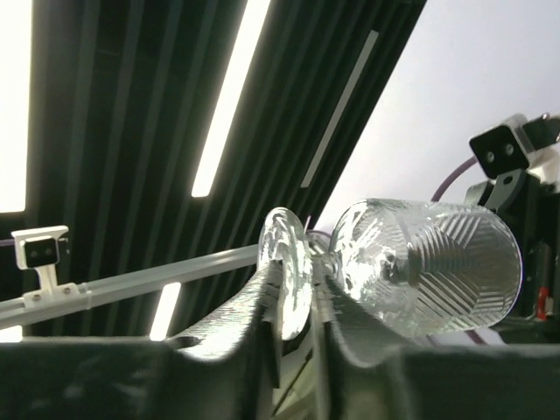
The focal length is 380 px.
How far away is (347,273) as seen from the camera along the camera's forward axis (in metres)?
0.181

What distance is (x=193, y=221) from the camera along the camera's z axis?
2292 millimetres

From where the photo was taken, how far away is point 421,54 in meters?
0.733

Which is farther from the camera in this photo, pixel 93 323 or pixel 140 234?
pixel 93 323

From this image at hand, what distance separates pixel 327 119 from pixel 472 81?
177.4 cm

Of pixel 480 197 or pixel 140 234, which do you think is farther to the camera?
pixel 140 234

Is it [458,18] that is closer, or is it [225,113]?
[458,18]

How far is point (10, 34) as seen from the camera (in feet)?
4.027

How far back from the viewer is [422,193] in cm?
76.5

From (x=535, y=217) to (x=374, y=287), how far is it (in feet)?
0.511

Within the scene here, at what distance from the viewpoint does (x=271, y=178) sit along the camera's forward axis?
245.7 cm

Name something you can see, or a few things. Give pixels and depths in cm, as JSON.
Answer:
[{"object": "bowl", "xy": [430, 262], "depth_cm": 17.0}]

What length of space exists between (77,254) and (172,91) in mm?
963

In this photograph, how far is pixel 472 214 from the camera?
193 mm

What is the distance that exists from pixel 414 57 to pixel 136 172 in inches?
59.67

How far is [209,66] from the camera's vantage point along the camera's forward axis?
176.7 centimetres

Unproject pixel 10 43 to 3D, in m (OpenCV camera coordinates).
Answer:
(-0.843, -0.523, 1.239)

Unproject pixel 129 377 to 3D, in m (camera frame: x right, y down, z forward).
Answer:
(-0.013, 0.014, 0.033)
